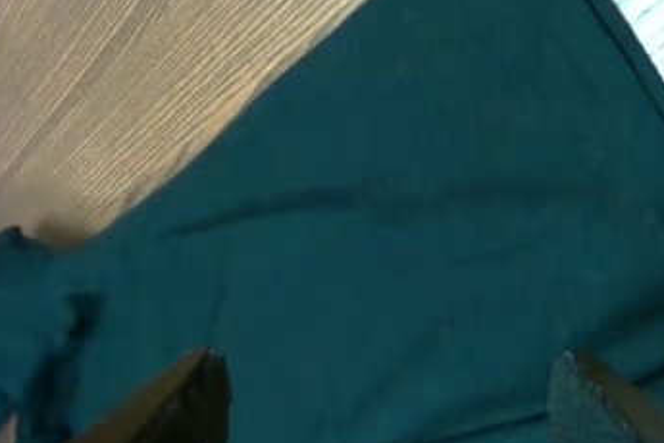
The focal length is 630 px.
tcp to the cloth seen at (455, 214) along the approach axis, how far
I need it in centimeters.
The cloth seen at (455, 214): 19.2 centimeters.
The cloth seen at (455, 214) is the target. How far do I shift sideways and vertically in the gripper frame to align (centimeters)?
Move 3.2 centimeters to the right and 8.3 centimeters down.
